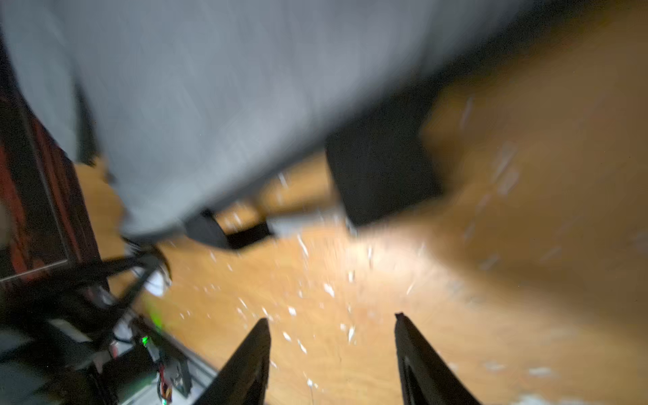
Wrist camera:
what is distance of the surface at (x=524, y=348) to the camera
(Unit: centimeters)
Depth: 10.3 centimeters.

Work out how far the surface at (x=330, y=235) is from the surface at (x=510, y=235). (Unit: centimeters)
Best guess: 9.2 centimeters.

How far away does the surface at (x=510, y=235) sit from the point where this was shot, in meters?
The camera is 0.098 meters from the surface at (x=510, y=235).

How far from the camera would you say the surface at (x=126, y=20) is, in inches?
5.0 inches from the camera.

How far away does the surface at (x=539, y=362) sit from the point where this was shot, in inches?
Its depth is about 4.0 inches.

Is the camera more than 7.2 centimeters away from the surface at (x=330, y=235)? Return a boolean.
True

